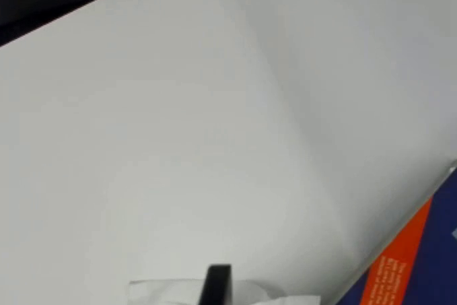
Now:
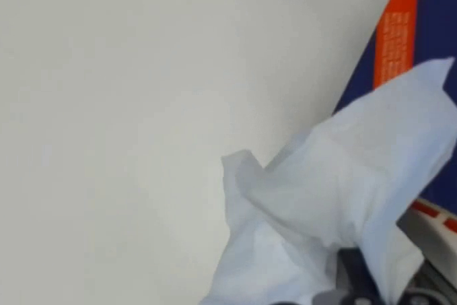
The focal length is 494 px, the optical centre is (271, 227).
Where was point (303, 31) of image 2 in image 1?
[291, 228]
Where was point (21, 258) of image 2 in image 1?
out of view
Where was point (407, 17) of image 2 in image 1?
[402, 268]
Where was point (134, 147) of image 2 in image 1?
[77, 286]
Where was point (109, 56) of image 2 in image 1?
[79, 182]
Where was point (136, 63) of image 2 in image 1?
[106, 200]
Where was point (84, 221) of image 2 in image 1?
out of view
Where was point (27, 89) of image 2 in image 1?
out of view
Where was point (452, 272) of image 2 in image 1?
out of view
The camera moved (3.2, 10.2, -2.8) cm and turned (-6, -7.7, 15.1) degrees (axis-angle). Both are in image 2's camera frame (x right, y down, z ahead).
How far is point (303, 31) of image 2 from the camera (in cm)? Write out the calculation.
Match in image 1: (291, 228)
Lens distortion: small
Without the rotation = (291, 228) rotated by (6, 7.7, -15.1) degrees = (351, 162)
Parallax in y = 162 - 31 = 131 px
Pixels from centre = 162 - 227 = -65 px
Depth = (focal length * move down - pixels from centre * move ahead) / parallax = (494 * 10.2 - (-65) * (-2.8)) / 131 = (5038.8 - 182) / 131 = 4856.8 / 131 = 37.1 cm
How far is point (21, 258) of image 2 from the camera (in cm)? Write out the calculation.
Match in image 1: out of view, so can't triangulate
Estimated depth ≈ 45.8 cm
